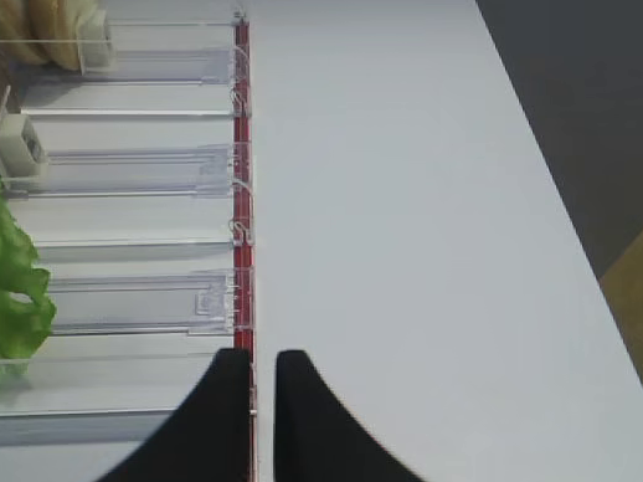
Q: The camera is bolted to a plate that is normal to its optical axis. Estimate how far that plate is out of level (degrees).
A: 39
